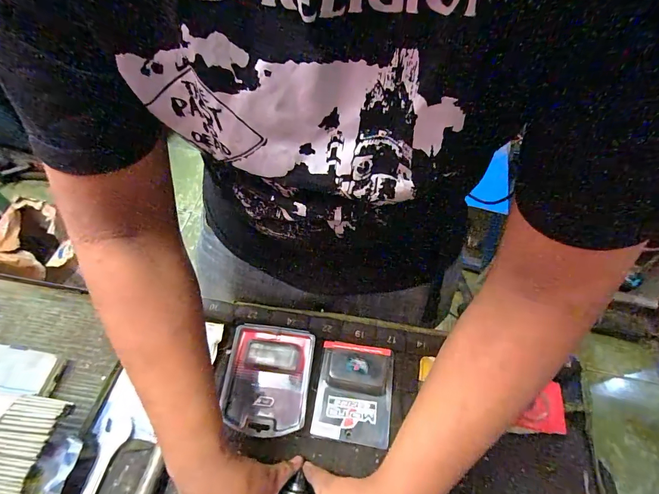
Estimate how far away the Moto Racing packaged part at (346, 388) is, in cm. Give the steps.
Endpoints: (365, 346), (350, 443)
Physical size ≈ 13.7 cm
Size in the image = √((365 − 350)² + (443 − 346)²) = 98 px
Focal length ≈ 350 px
Distance = focal length × physical size ÷ size in the image = 350 × 13.7 ÷ 98 = 48.9 cm
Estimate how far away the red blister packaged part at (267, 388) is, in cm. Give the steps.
Endpoints: (273, 326), (258, 437)
Physical size ≈ 15.7 cm
Size in the image = √((273 − 258)² + (437 − 326)²) = 112 px
Distance = focal length × physical size ÷ size in the image = 350 × 15.7 ÷ 112 = 49.1 cm
